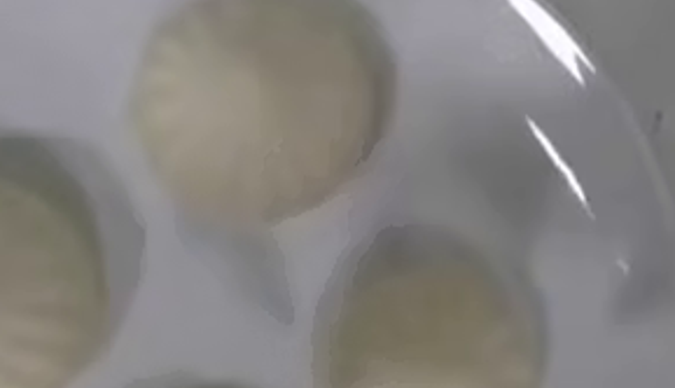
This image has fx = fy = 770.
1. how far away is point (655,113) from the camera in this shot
roughly 0.302 metres
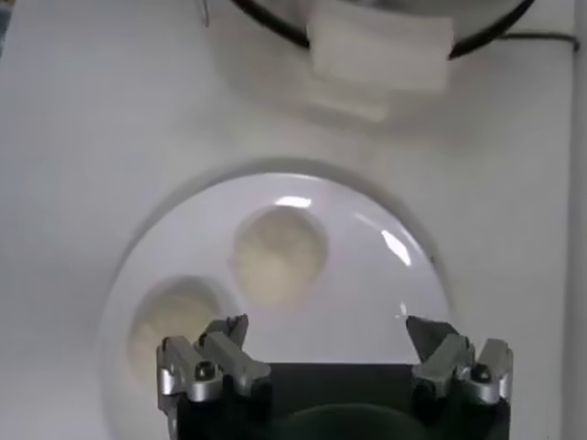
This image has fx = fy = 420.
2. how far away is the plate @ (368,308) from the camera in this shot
roughly 0.389 metres
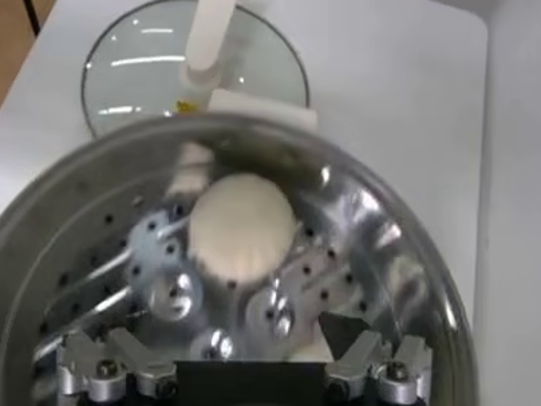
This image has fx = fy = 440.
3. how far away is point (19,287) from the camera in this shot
roughly 0.273 metres
